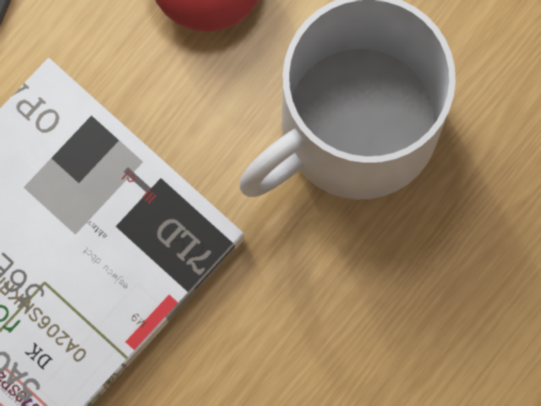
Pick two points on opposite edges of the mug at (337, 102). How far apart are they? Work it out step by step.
True size: about 8.4 cm
Edges: (282, 83), (437, 139)
Size in the image = sqrt((437 - 282)^2 + (139 - 83)^2) = 165 px
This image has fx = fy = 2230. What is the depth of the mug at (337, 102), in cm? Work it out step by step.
Distance from the camera = focal length * true size / size in the image = 2230 * 8.4 / 165 = 113.5 cm
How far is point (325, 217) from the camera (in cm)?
118.5
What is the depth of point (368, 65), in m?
1.194
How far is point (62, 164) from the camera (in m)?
1.169
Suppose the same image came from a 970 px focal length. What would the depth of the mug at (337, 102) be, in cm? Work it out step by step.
Distance from the camera = focal length * true size / size in the image = 970 * 8.4 / 165 = 49.4 cm
